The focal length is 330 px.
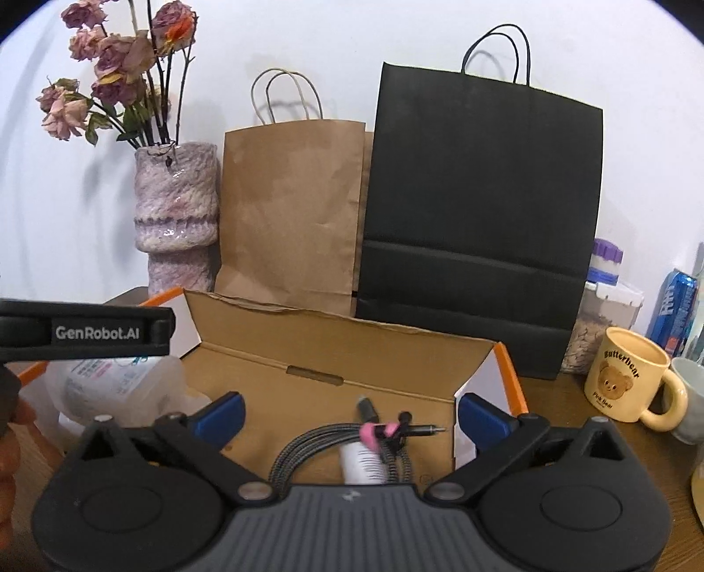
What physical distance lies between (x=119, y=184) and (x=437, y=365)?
2.166 ft

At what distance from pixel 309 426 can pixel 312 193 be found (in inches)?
10.42

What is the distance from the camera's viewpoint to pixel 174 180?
1.144 ft

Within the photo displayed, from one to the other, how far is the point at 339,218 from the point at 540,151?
24.2 cm

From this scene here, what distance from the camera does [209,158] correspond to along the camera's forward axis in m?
0.378

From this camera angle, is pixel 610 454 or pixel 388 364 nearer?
pixel 610 454

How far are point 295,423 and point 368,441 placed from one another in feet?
0.290

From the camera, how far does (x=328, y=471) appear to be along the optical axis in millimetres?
214

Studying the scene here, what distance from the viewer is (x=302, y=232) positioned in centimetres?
38.5

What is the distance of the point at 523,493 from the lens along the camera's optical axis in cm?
5.1

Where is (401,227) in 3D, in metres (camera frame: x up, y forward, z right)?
(0.092, 0.324, 0.049)

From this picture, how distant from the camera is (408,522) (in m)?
0.047

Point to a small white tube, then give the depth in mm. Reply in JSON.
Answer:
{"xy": [361, 467], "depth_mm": 185}

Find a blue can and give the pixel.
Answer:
(675, 308)

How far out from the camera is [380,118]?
11.38 inches

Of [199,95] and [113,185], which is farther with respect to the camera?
[113,185]

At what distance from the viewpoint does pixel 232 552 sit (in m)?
0.038

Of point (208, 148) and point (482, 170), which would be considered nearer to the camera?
point (482, 170)

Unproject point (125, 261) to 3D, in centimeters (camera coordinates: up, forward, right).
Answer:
(11.8, 55.2, -47.2)
